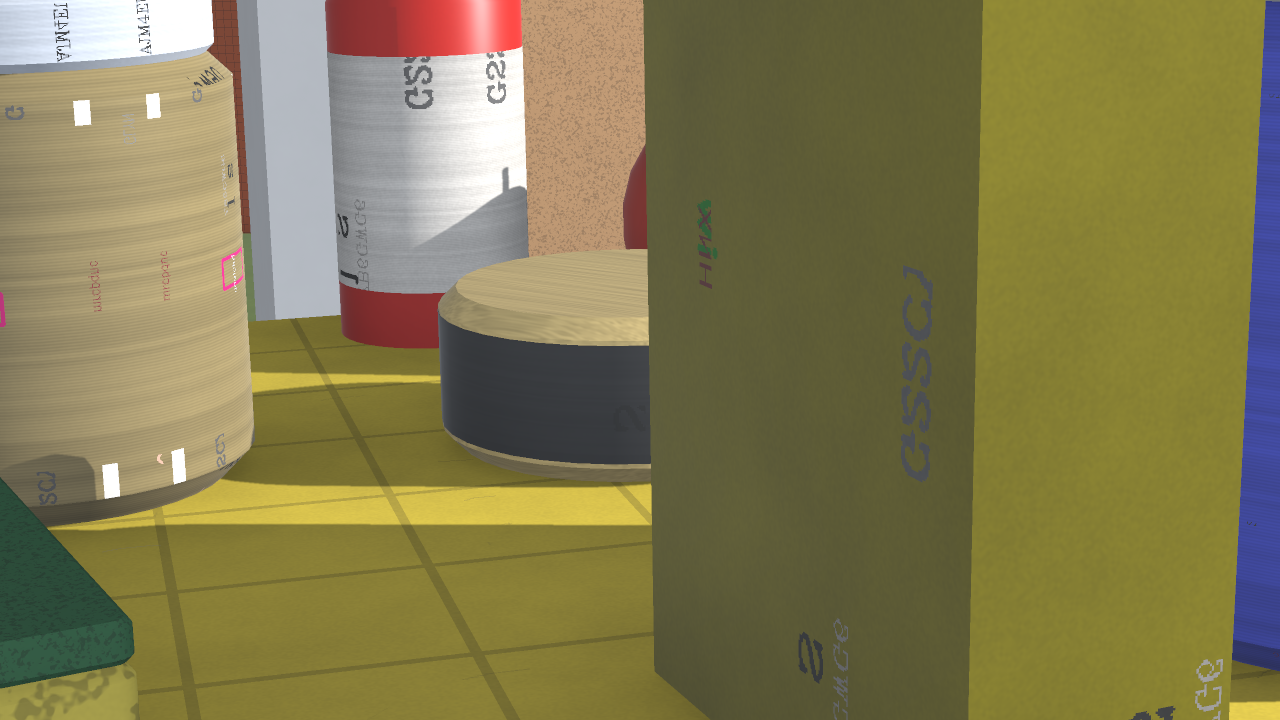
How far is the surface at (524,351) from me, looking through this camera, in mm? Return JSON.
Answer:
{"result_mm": 435}
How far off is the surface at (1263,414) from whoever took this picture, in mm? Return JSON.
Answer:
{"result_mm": 320}
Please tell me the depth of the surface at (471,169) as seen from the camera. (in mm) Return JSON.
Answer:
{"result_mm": 554}
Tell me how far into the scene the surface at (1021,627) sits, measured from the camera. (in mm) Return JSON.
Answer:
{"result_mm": 245}
